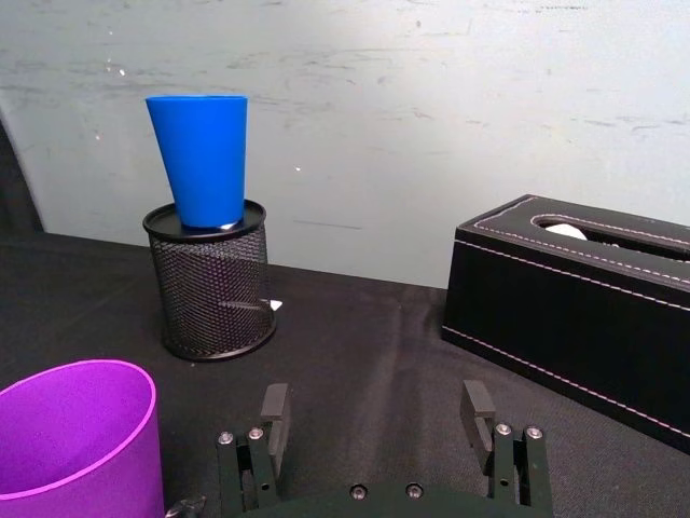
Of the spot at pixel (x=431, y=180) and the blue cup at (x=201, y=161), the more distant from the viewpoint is the spot at pixel (x=431, y=180).
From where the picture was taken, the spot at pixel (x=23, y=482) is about 167 millimetres away.
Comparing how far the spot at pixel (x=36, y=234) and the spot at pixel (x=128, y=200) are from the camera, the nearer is the spot at pixel (x=36, y=234).
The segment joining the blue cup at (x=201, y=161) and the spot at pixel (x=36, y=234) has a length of 399 millimetres.
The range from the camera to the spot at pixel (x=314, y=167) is 689 millimetres.
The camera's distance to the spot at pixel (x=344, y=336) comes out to 341 millimetres.
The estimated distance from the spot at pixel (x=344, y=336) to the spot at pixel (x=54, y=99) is 796 millimetres.
